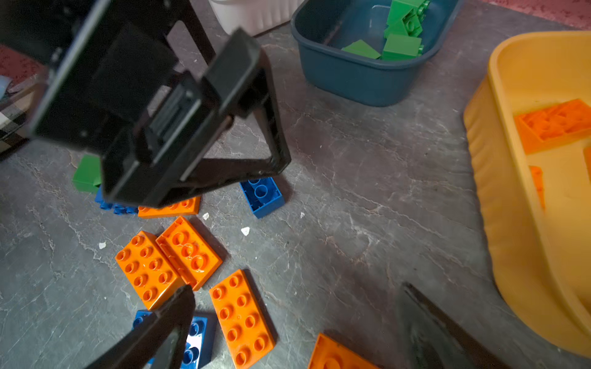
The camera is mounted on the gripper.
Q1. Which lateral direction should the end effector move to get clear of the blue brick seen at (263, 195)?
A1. Right

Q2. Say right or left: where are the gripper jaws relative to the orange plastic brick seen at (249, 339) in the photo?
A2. Right

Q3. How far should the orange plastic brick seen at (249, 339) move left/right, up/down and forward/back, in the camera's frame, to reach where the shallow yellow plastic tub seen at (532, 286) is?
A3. 18.1 centimetres to the right, 5.6 centimetres up, 3.6 centimetres back

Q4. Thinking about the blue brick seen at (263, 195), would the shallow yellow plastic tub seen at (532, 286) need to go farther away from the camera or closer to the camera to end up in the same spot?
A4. Farther

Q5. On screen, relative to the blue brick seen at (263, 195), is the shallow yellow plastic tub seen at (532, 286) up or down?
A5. Down

